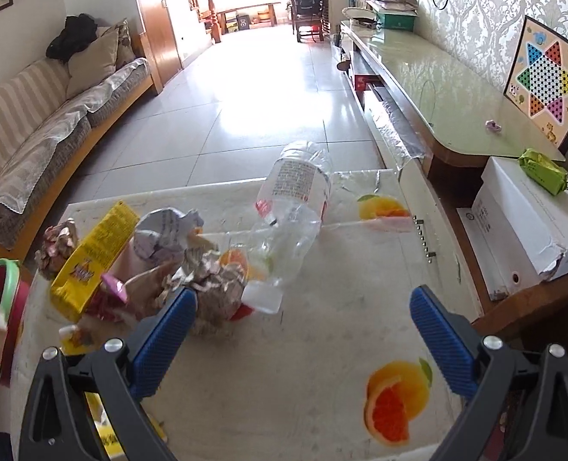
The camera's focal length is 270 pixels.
Prompt: Let me know how far beyond the spot at pixel <464, 265> the spot at pixel <264, 15> sits along the viewing direction. [m] Leave out the unit.
Response: 2.968

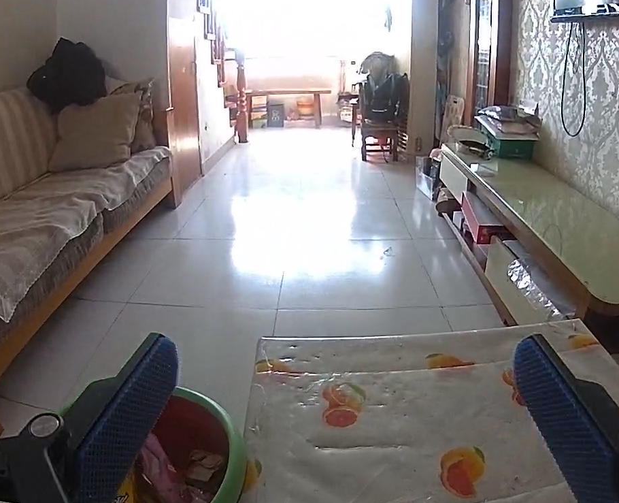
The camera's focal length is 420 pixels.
Prompt: Let me know how far beyond the spot at pixel <398, 231> the spot at pixel <371, 29> sits along the viewing direction. [m] Leave out the unit.
Response: 1.665

